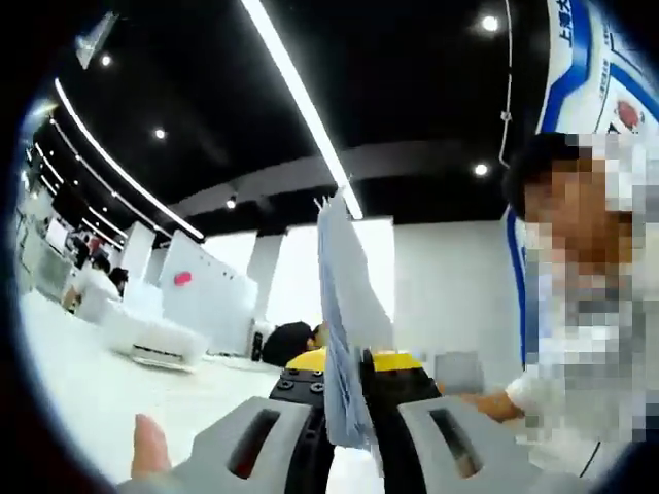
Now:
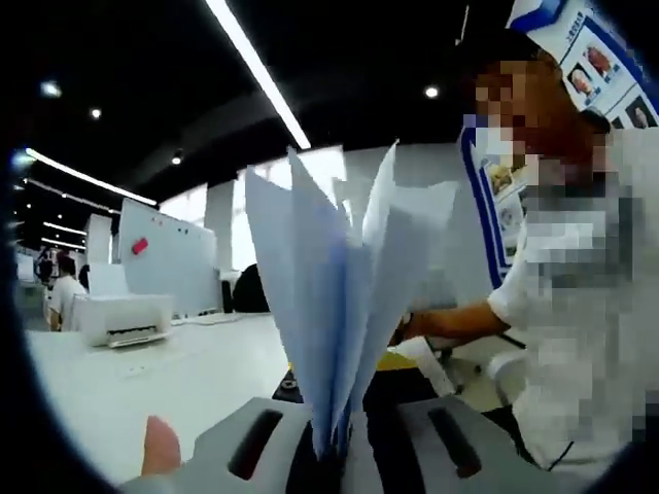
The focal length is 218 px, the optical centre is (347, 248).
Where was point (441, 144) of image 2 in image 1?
[486, 222]
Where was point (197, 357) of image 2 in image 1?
[224, 401]
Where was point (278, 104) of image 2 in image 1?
[336, 171]
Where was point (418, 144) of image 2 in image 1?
[465, 222]
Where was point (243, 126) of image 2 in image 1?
[300, 185]
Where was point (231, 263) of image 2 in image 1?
[265, 314]
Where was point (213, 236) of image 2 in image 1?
[256, 288]
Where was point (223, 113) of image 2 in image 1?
[282, 169]
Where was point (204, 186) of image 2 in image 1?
[253, 233]
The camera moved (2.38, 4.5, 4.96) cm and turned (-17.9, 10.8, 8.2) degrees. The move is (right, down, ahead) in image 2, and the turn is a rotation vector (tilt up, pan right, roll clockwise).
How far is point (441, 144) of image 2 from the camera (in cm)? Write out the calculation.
Match in image 1: (486, 222)
Lens distortion: too large to triangulate
Depth by eye ~ 259.8 cm
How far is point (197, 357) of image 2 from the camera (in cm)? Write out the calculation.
Match in image 1: (224, 401)
Lens distortion: too large to triangulate
Depth by eye ~ 39.9 cm
